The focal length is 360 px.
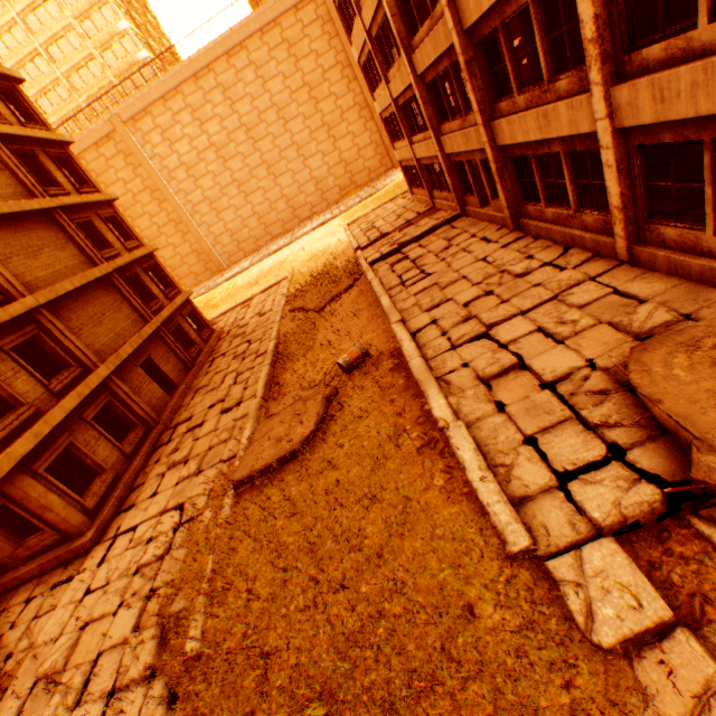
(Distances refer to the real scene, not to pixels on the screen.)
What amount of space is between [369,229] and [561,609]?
23.9 meters

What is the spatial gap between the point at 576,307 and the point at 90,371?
15679 millimetres

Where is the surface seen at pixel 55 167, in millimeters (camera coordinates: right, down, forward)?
(-14317, -9025, 16938)

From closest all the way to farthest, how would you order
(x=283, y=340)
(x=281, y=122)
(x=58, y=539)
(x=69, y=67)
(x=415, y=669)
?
(x=415, y=669) → (x=58, y=539) → (x=283, y=340) → (x=281, y=122) → (x=69, y=67)

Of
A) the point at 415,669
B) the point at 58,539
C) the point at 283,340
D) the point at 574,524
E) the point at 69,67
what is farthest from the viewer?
the point at 69,67

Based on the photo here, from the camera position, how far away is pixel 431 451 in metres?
6.09

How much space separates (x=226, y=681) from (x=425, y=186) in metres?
22.0

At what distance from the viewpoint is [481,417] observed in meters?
6.36

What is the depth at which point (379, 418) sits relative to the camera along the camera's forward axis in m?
7.51

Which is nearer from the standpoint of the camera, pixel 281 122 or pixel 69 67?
pixel 281 122

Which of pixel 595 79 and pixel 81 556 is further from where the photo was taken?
pixel 81 556

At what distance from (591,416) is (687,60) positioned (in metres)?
5.24

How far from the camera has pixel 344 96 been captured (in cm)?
3881

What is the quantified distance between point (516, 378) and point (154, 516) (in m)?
10.1

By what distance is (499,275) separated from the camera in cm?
1035

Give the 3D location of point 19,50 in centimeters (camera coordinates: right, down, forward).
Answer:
(-3908, -3547, 4134)

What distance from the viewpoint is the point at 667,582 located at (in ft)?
12.0

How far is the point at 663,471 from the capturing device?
435 cm

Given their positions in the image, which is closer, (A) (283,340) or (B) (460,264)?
(B) (460,264)

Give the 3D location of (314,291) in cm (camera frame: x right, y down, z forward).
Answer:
(-246, -380, 2045)

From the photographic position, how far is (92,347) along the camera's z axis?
45.6ft

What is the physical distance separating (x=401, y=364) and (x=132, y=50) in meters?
56.7

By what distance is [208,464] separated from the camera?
10.9 meters
